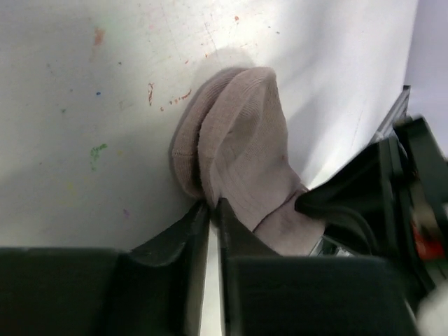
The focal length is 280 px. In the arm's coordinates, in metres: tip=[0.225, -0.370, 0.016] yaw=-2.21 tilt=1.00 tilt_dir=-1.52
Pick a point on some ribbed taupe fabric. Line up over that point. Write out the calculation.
Ribbed taupe fabric: pixel (245, 168)
Going straight down, the gripper lands at: (212, 202)
Offset right in the image ≈ 0.029 m
Offset up in the image ≈ 0.013 m
Image right, in the arm's axes = (cos(yaw), sin(yaw)) = (cos(-2.21), sin(-2.21)) = (-0.597, -0.803)
Image up, in the arm's axes = (-sin(yaw), cos(yaw)) = (0.803, -0.597)
Move = offset right × image right + offset up × image up = 0.029 × (-0.597, -0.803) + 0.013 × (0.803, -0.597) = (-0.007, -0.031) m
New position = tip + move = (0.225, -0.370) + (-0.007, -0.031) = (0.218, -0.401) m
Length of the move = √((-0.007)² + (-0.031)²) = 0.032 m
Lined up already (within 0.02 m)? 0.032 ≥ 0.02, so no
